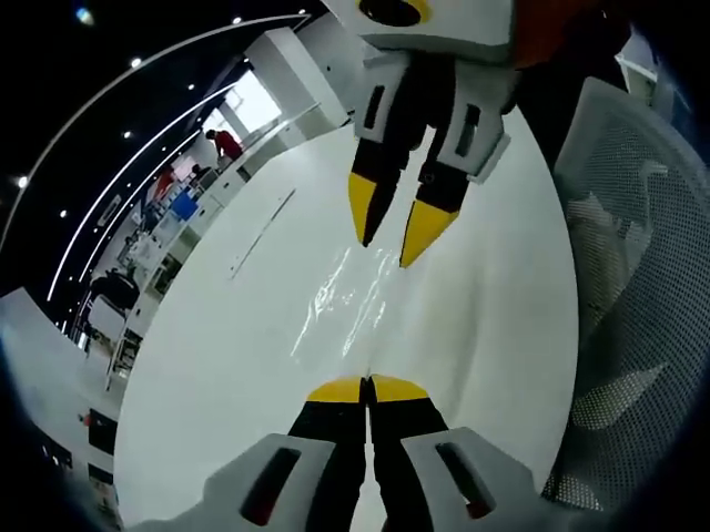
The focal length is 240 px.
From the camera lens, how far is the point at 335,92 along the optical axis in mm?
4179

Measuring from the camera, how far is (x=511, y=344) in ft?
0.525

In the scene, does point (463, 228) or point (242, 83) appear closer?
point (463, 228)

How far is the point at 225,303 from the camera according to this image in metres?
0.418

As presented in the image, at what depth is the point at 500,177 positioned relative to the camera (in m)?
0.278

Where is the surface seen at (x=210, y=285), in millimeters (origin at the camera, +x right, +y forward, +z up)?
(-389, 515, -46)

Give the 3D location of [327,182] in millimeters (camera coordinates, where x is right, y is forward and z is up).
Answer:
(-79, 525, 200)

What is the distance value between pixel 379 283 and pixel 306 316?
0.104 m

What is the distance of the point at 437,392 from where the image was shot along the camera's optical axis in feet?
0.549

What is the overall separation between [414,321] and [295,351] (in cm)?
14.6

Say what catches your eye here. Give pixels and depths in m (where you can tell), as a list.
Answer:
- glossy white round table (222,366): 0.308 m
- grey mesh-backed chair (643,288)

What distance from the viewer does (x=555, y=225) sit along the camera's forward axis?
0.640ft

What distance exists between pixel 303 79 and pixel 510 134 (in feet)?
15.607

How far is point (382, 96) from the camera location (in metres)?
0.108

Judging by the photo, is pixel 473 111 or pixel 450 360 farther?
pixel 450 360

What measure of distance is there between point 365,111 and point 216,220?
1.065 meters

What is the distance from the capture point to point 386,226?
1.066 ft

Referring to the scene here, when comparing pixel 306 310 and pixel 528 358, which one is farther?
pixel 306 310
